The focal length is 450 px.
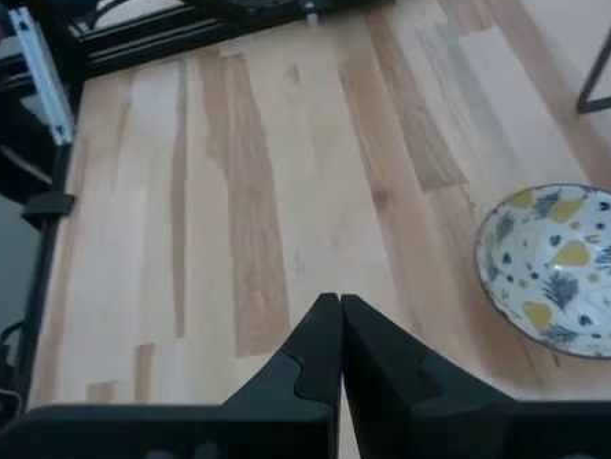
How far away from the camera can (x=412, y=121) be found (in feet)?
1.44

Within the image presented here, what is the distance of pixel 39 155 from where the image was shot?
52.6cm

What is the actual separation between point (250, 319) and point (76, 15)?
521 mm

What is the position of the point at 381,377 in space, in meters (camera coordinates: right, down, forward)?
(0.012, 0.023, 0.071)

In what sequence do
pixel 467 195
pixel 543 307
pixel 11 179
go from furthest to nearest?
pixel 11 179 → pixel 467 195 → pixel 543 307

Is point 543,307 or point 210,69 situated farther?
point 210,69

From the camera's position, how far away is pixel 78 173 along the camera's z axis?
49.7 cm

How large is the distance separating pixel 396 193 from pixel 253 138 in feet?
0.54

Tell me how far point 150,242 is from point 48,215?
130 millimetres

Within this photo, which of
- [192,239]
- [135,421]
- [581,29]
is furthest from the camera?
[581,29]

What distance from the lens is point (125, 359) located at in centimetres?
37.0

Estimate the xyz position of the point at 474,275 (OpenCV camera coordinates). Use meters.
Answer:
(0.131, 0.036, 0.349)

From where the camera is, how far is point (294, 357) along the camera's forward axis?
0.237ft

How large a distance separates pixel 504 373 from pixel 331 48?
1.268 ft

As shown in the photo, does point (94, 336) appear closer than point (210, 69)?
Yes

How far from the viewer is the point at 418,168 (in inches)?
16.10

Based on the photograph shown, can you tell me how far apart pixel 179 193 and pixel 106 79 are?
244 mm

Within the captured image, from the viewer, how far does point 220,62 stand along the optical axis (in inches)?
21.47

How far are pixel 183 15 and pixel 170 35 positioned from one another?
3.5 centimetres

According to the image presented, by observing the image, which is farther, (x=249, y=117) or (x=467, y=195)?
(x=249, y=117)

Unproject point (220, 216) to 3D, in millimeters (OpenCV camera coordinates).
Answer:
(-82, -12, 426)

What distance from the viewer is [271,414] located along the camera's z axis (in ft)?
0.12

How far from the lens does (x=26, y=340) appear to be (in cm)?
39.9
